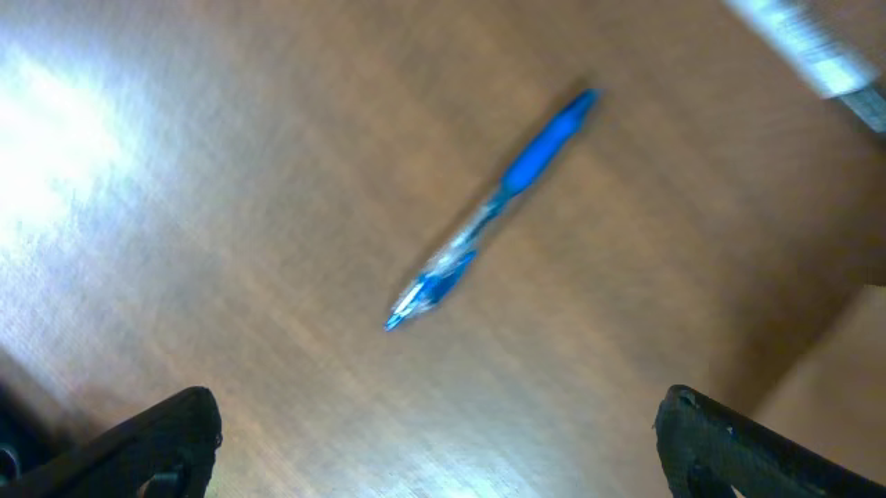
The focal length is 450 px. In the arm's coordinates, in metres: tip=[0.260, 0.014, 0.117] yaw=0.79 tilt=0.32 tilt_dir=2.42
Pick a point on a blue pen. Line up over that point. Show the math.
Blue pen: at (445, 269)
Spot straight below the gripper: (447, 284)
Offset right in the picture ≈ -0.001 m
Offset up in the picture ≈ 0.008 m
Picture right, in the arm's axes = (cos(yaw), sin(yaw)) = (cos(0.79), sin(0.79)) = (0.704, 0.710)
Picture up, in the arm's axes = (-sin(yaw), cos(yaw)) = (-0.710, 0.704)
Move = offset right * picture right + offset up * picture up = -0.001 * (0.704, 0.710) + 0.008 * (-0.710, 0.704) = (-0.006, 0.005) m
Goal = tip + move = (0.260, 0.014) + (-0.006, 0.005) = (0.254, 0.019) m
Distance to move = sqrt((-0.006)^2 + 0.005^2) = 0.008 m
Lined up before the move (within 0.02 m)? 0.008 < 0.02, so yes
